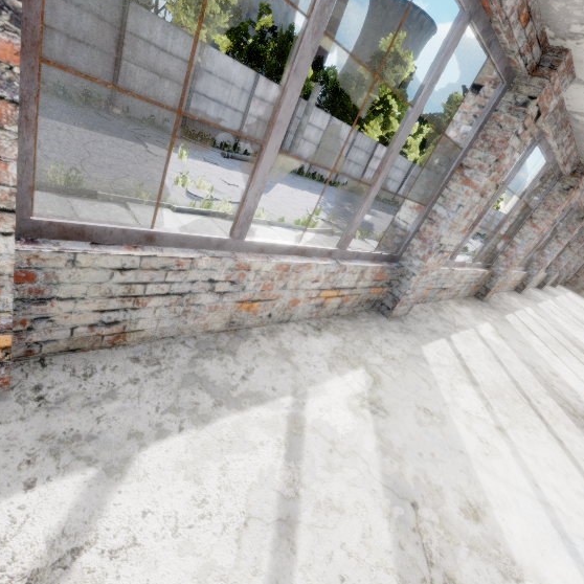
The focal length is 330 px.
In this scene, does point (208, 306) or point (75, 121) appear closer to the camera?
point (208, 306)

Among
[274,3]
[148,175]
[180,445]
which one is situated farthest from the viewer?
[274,3]

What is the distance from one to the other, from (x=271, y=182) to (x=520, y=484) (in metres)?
14.6

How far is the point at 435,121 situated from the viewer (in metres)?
33.8

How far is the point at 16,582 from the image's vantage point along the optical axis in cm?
114

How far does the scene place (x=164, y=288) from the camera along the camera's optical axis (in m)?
2.16

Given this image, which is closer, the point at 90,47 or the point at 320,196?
the point at 90,47

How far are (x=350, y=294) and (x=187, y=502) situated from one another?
2.72 m

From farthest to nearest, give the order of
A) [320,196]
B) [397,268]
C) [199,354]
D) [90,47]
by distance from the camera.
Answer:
[320,196] > [90,47] > [397,268] > [199,354]

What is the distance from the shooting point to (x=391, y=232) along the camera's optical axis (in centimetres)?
442

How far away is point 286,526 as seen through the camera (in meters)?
1.66

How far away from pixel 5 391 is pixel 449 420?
3.30 metres

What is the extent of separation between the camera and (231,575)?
140 cm

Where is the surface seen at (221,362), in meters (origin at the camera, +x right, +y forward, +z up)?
(-0.52, 2.48, -0.53)

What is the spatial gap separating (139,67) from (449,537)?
1725cm

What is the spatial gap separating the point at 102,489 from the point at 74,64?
16.0 meters

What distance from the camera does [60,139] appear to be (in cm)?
867

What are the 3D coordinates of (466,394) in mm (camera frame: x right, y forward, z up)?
(1938, 3628, -1137)

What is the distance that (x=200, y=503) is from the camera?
62.6 inches

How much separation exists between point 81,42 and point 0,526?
52.8 ft

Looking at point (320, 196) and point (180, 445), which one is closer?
point (180, 445)

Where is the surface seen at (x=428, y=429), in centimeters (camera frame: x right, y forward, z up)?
(118, 281, -119)

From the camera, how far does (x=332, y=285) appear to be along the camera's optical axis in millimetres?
3446
